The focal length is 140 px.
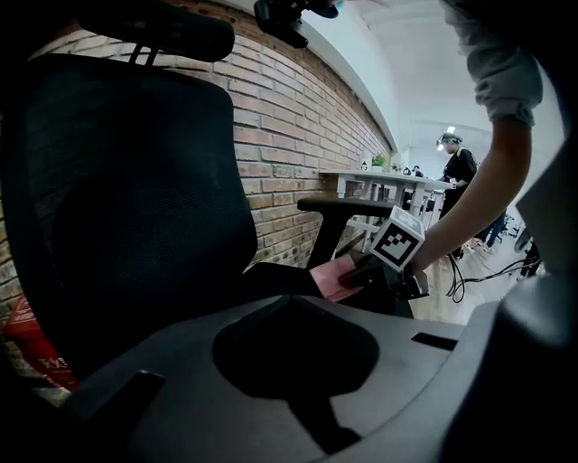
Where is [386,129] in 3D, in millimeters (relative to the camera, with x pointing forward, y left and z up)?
(1310, -1259, 1314)

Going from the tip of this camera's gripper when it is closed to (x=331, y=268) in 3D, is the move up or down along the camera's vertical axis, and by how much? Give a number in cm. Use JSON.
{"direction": "down", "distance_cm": 3.9}

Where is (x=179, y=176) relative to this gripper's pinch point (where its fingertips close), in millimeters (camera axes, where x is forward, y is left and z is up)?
(97, 215, 155)

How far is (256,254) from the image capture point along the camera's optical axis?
581 millimetres

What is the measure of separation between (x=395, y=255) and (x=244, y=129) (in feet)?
1.784

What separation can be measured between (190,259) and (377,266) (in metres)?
0.358

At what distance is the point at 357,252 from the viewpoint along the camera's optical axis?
4.543 ft

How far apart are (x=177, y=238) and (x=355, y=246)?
164.6 cm

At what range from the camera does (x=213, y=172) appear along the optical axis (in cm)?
27.2

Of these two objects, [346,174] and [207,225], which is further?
[346,174]

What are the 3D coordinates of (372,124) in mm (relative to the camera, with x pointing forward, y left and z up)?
(1178, -949, 1214)

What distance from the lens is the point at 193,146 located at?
0.745 feet

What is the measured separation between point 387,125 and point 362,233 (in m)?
1.432

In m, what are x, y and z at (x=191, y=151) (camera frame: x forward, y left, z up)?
(0.225, 0.203, 0.165)

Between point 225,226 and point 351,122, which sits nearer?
point 225,226

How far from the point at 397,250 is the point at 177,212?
377 mm

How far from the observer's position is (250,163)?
0.449 m

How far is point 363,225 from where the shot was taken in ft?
2.091

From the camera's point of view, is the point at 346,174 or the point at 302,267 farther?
the point at 302,267

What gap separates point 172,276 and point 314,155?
0.759m

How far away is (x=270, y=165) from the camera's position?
50.8 cm

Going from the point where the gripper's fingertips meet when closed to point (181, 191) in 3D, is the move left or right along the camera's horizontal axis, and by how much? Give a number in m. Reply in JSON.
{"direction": "left", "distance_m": 0.210}

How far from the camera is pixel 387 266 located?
0.220m

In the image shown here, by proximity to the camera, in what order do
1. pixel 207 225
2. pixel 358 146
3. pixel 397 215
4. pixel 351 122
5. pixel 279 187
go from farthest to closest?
pixel 358 146 → pixel 351 122 → pixel 279 187 → pixel 207 225 → pixel 397 215

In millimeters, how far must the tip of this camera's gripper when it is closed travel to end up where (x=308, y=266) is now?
321

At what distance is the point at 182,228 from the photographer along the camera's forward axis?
214mm

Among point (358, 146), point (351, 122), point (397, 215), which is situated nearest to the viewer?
point (397, 215)
